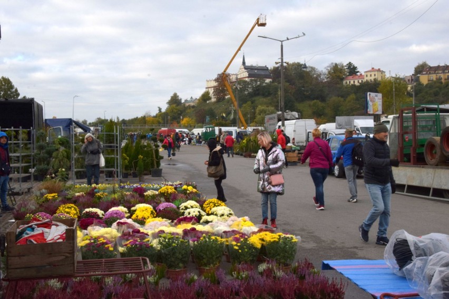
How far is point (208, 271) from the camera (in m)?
6.215
